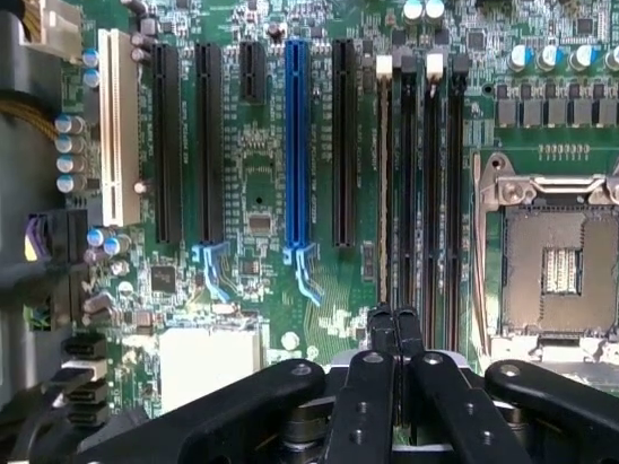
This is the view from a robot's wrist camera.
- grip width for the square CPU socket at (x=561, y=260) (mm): 48
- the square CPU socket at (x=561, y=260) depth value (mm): 193
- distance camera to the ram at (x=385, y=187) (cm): 18.2
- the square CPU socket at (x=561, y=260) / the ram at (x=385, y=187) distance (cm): 8.5
